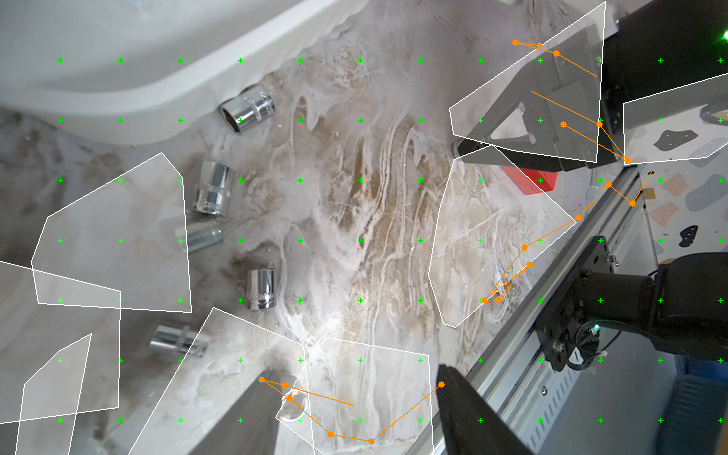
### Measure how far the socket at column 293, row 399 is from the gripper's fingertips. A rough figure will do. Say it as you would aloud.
six centimetres

